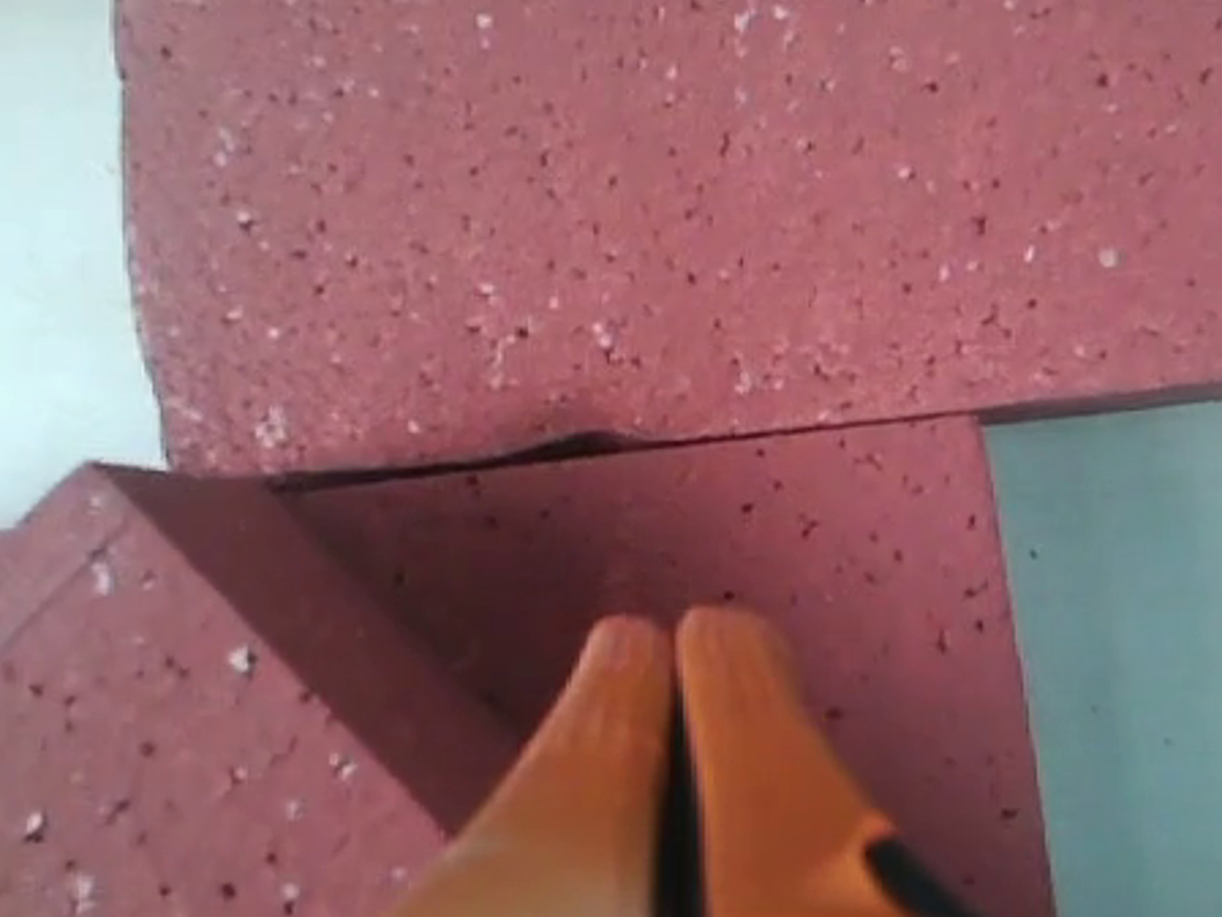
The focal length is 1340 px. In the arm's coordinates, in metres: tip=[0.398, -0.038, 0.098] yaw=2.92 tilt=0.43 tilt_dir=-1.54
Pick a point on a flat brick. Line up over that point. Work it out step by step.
Flat brick: at (747, 540)
Spot straight below the gripper: (729, 612)
Offset right in the picture: about 0.003 m
Offset up in the picture: about 0.011 m
Picture right, in the arm's axes = (cos(yaw), sin(yaw)) = (cos(2.92), sin(2.92)) = (-0.976, 0.220)
Picture up, in the arm's axes = (-sin(yaw), cos(yaw)) = (-0.220, -0.976)
Move = offset right * picture right + offset up * picture up = 0.003 * (-0.976, 0.220) + 0.011 * (-0.220, -0.976) = (-0.005, -0.010) m
Goal = tip + move = (0.398, -0.038) + (-0.005, -0.010) = (0.393, -0.048) m
Length of the move = sqrt((-0.005)^2 + (-0.010)^2) = 0.011 m
Lined up before moving (within 0.02 m)? 0.011 < 0.02, so yes
